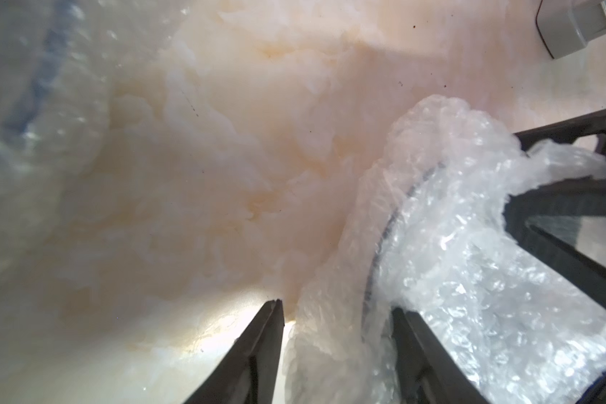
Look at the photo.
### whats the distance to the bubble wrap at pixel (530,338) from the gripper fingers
approx. 9.3 centimetres

